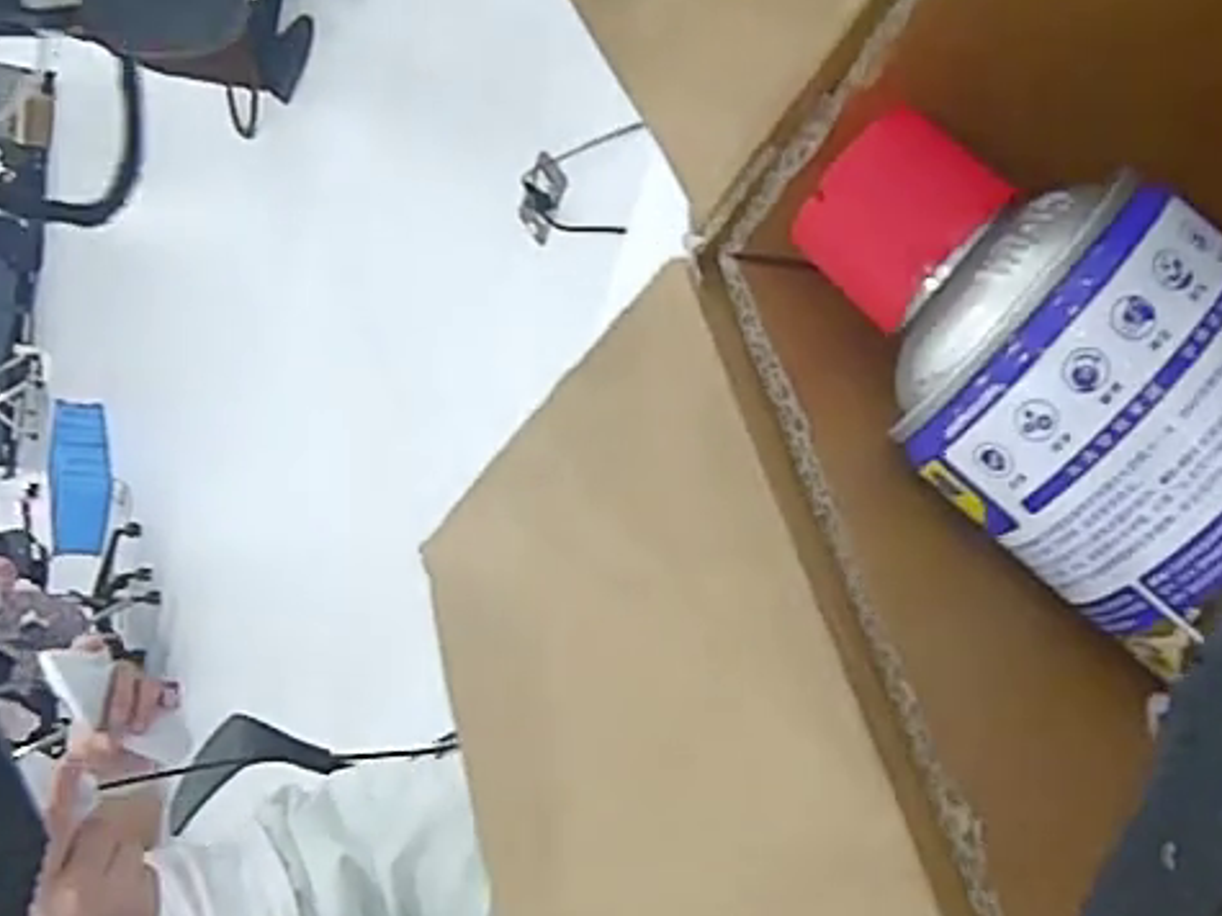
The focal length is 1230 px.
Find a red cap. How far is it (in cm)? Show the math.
Position in the image: (904, 194)
Edges: (833, 280), (955, 143)
Apparent span = sqrt((955 - 833)^2 + (280 - 143)^2) = 183 px
Real span: about 3.2 cm
Distance = focal length * real span / apparent span = 1230 * 3.2 / 183 = 21.5 cm
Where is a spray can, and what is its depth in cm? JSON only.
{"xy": [1110, 384], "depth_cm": 19.3}
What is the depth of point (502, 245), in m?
2.11
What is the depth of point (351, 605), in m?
2.56
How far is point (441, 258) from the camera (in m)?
2.30
